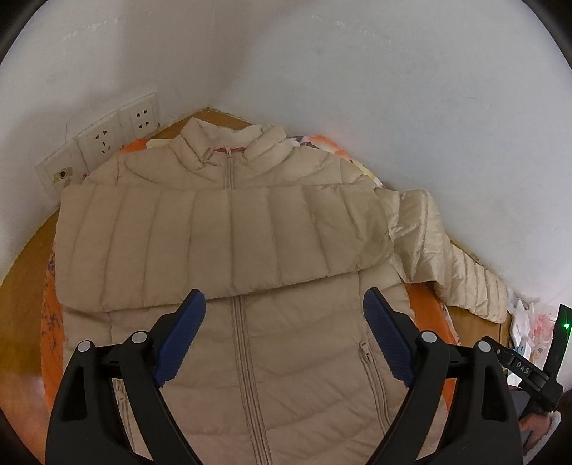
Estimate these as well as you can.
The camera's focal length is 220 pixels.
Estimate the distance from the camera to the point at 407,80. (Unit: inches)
9.2 inches
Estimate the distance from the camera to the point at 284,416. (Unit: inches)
5.8 inches
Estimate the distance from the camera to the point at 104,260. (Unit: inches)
7.2 inches
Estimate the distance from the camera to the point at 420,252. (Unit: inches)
10.1 inches
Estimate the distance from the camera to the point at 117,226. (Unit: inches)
8.1 inches
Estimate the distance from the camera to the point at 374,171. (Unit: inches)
14.9 inches
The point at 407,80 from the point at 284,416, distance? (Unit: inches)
17.6 inches
